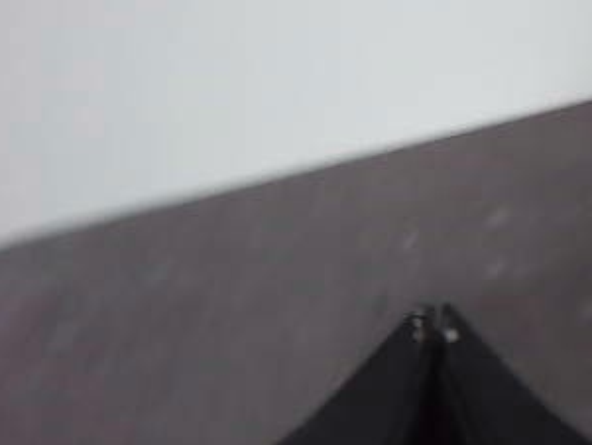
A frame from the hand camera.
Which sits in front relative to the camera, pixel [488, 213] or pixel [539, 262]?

pixel [539, 262]

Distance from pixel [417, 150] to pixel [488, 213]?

169 millimeters

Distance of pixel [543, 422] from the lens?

94 millimeters

